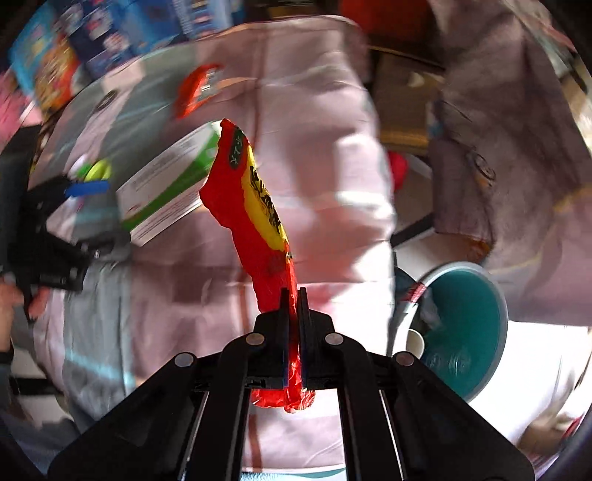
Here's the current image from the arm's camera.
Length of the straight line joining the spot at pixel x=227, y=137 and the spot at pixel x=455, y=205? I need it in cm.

I'd say 34.7 centimeters.

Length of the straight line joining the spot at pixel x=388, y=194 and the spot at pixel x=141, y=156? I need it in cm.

I'd say 33.1 centimeters.

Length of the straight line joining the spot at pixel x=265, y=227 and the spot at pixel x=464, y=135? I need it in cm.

I'd say 38.4 centimeters.

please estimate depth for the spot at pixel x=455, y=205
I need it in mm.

Its depth is about 302 millimeters.

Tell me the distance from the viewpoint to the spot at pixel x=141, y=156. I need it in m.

Depth: 0.260 meters.

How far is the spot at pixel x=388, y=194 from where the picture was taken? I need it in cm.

Estimated at 22.8 centimeters.

